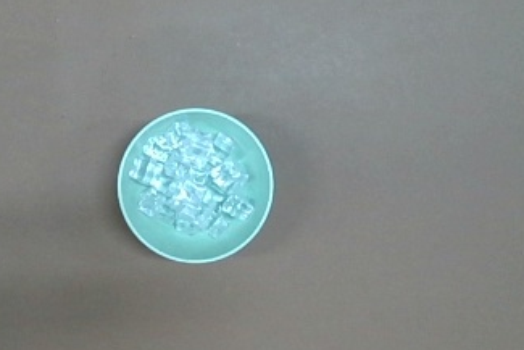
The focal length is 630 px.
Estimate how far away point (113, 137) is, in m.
0.58
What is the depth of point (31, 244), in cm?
59.4
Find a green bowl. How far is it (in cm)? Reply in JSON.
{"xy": [160, 237], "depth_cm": 56.5}
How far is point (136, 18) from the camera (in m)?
0.57
